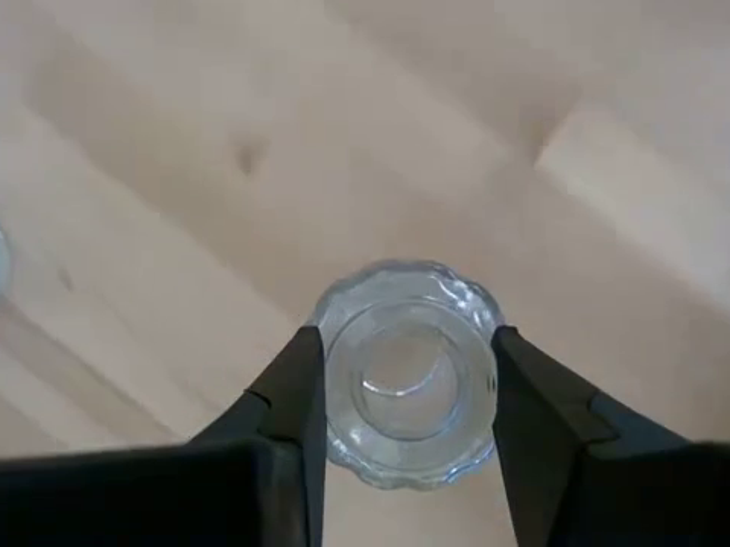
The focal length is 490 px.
From the lens, pixel (95, 126) is about 28 cm away.
In this photo, of pixel (628, 234) and pixel (271, 409), the one closer to the camera is pixel (271, 409).
The camera sees pixel (256, 251) at a depth of 27 cm.
